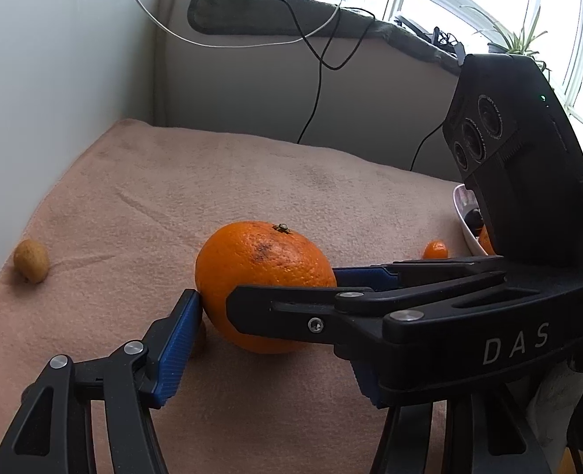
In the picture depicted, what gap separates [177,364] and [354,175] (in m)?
0.271

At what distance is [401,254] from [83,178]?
30.1 centimetres

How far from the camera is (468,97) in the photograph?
0.087 meters

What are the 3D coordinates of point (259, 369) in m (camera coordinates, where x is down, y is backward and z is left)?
(0.073, -0.137, 0.017)

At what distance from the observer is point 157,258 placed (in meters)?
0.168

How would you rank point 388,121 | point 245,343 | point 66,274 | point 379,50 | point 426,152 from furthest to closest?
point 426,152 > point 388,121 > point 379,50 > point 66,274 > point 245,343

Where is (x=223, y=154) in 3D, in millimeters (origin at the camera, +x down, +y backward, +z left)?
(-87, -271, 71)

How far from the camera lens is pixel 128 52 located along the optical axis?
245 millimetres

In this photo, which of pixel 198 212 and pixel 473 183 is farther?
pixel 198 212

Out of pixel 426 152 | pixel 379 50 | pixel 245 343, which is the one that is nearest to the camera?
pixel 245 343

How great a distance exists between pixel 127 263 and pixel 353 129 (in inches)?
16.78

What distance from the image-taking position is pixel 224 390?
4.88 inches

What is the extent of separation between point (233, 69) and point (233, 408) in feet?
1.435

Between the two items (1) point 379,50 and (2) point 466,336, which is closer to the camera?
(2) point 466,336

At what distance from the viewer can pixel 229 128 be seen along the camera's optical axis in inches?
17.35

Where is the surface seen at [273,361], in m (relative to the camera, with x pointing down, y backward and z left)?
(0.070, -0.142, 0.009)

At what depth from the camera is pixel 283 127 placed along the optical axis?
1.453ft

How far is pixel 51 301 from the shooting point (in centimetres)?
11.9

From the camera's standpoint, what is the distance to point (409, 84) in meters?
0.398

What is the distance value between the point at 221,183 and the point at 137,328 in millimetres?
148

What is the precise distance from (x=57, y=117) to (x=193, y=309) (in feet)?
0.697

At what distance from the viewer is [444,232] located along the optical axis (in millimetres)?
276

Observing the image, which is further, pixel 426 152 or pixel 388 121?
pixel 426 152
